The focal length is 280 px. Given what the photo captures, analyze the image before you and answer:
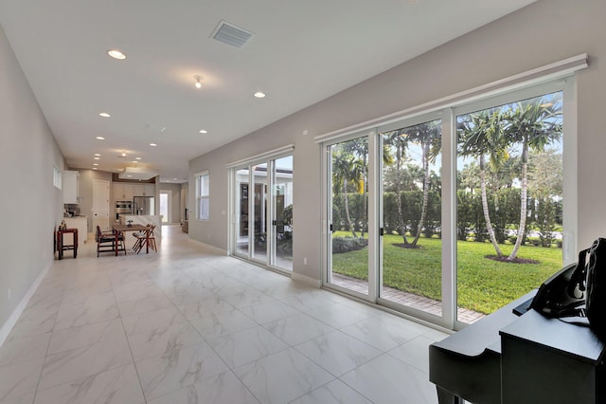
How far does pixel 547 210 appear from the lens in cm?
231

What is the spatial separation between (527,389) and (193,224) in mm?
9692

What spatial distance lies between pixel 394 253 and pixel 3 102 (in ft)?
14.2

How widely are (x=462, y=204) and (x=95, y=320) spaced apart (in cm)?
412

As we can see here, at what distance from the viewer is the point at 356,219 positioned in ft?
12.9

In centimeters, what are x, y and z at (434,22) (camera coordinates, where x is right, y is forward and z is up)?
(117, 250, 160)

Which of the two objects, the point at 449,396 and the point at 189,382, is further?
the point at 189,382

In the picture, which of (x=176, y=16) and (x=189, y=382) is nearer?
(x=189, y=382)

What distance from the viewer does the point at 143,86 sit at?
3.89 meters

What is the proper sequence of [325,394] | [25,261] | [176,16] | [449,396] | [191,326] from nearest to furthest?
[449,396], [325,394], [176,16], [191,326], [25,261]

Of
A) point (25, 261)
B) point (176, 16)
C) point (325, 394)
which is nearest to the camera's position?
point (325, 394)

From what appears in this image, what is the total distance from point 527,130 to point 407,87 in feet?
4.13

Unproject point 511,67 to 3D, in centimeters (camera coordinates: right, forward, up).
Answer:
(177, 238, 113)

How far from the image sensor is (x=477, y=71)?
2598 millimetres

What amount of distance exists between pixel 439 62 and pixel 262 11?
5.97ft

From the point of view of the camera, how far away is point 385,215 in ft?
11.7

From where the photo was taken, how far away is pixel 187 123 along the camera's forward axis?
5652mm

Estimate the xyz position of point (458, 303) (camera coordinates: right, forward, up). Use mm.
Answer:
(1559, 2816, -1019)

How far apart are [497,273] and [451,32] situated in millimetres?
2292

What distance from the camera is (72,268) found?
223 inches

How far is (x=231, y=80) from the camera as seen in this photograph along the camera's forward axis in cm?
369

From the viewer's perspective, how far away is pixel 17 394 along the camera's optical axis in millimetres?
1891

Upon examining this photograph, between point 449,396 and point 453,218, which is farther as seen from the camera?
point 453,218
